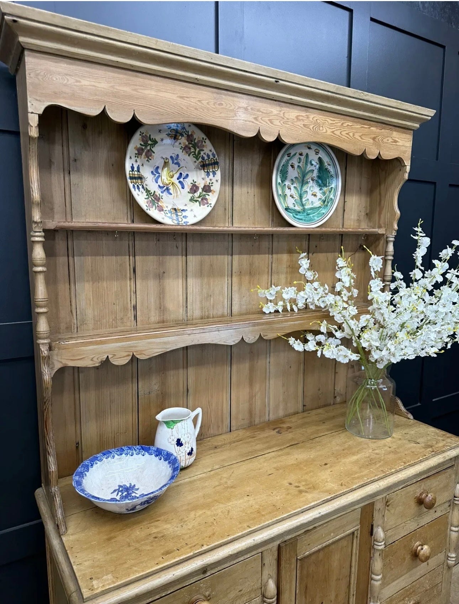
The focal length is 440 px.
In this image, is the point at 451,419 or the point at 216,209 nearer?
the point at 216,209

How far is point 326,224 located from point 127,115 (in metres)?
0.86

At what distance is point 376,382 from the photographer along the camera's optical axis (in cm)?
148

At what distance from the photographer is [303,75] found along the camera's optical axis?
162cm

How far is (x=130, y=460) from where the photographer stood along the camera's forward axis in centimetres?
122

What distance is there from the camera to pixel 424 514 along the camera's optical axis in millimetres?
1423

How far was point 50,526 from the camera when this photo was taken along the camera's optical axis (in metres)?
1.09

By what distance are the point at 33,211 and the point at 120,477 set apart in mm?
719

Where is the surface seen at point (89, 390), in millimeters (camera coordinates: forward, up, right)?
(1284, -256, -405)

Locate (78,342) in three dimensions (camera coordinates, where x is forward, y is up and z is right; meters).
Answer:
(1.10, -0.10, -0.37)

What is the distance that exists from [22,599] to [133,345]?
34.0 inches

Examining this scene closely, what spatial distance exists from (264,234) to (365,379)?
23.5 inches

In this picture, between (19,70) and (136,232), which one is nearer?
(19,70)

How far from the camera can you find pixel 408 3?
1.85m

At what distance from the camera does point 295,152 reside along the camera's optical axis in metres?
1.51

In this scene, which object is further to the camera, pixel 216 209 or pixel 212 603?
pixel 216 209

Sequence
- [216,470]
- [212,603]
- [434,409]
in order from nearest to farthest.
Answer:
[212,603]
[216,470]
[434,409]

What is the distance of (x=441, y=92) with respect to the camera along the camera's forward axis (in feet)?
6.65

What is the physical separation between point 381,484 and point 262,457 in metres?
0.35

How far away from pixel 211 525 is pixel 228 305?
674 millimetres

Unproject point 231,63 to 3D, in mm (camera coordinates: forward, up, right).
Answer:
(1140, 615, 6)

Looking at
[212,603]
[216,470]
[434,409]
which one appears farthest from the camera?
[434,409]

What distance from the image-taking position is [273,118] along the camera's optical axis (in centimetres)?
127
